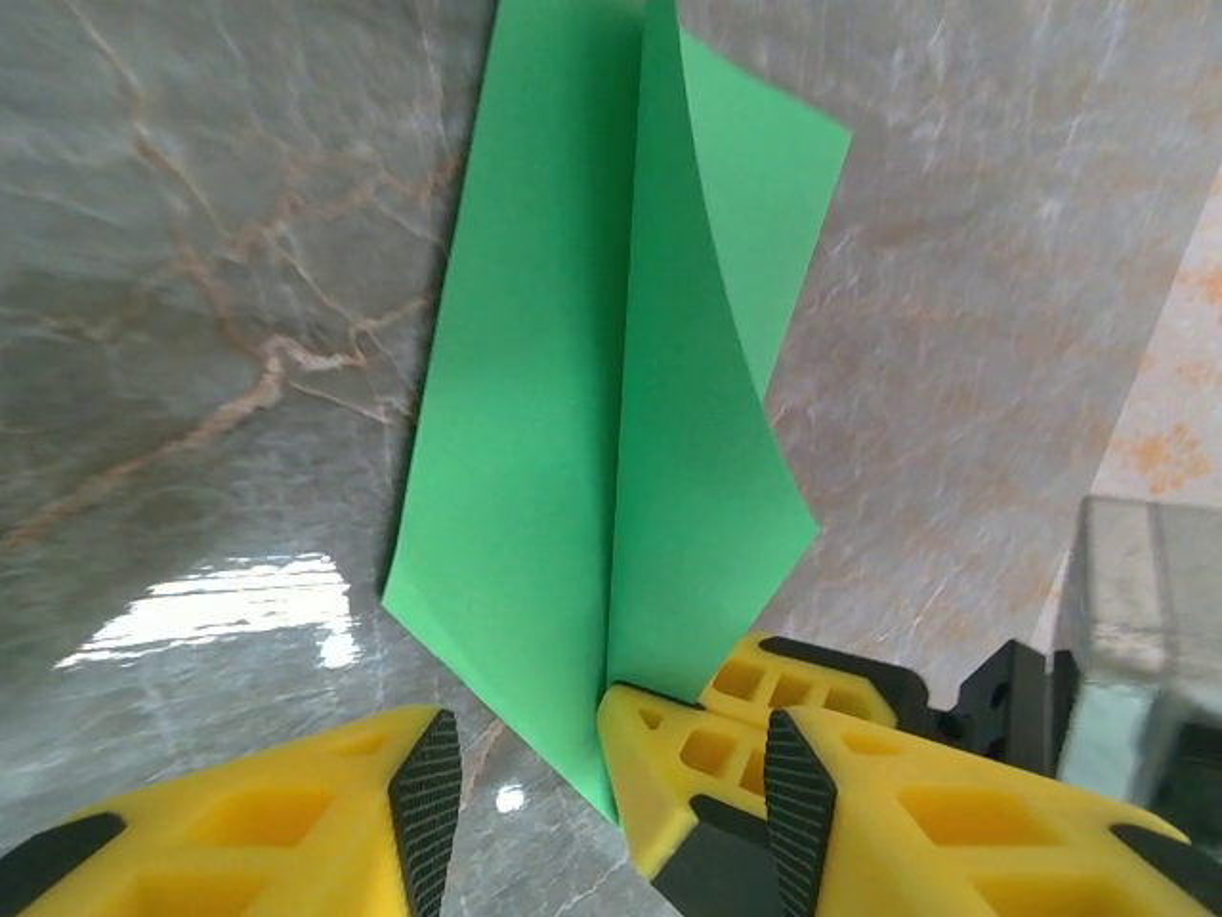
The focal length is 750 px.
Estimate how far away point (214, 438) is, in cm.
9.8
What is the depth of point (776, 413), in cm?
19.9
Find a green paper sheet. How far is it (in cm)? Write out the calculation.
Location: (604, 524)
Opposite edges: (559, 770), (699, 44)
Size in the image = √((699 − 559)² + (770 − 44)²) = 739 px
Real size ≈ 15.6 cm
Depth = focal length × real size / size in the image = 750 × 15.6 / 739 = 15.8 cm
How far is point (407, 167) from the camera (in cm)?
10.4
